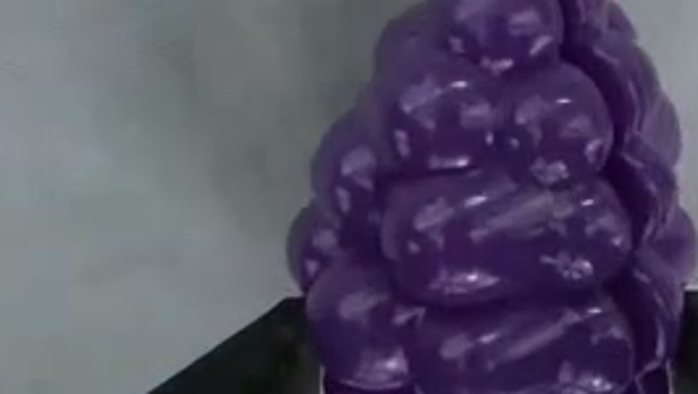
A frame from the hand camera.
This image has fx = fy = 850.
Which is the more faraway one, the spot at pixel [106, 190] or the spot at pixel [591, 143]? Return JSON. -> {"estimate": "spot at pixel [106, 190]"}
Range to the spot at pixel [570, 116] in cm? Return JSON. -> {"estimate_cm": 9.4}
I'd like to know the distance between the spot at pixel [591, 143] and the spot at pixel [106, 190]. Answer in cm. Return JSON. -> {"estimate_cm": 6.8}
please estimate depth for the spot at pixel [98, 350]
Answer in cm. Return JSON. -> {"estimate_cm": 12.8}
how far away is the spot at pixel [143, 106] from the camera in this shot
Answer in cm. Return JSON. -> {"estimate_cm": 12.1}
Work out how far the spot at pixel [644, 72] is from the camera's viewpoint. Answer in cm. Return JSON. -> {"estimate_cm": 10.1}
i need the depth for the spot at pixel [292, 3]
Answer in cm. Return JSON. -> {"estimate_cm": 11.6}
